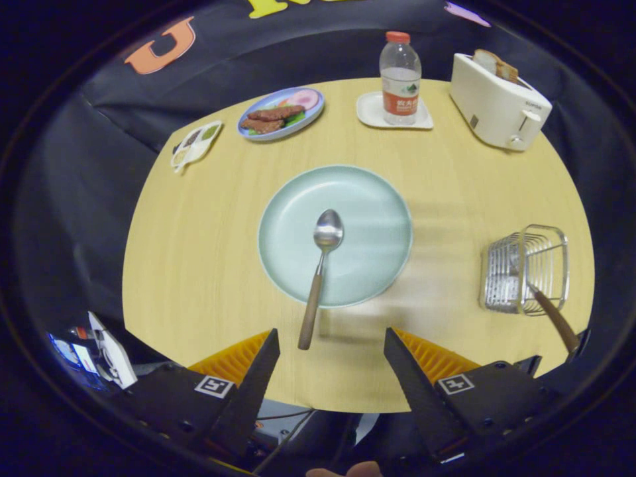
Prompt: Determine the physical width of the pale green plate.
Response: Best guess: 203 mm.

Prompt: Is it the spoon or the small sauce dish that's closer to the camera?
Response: The spoon, I think.

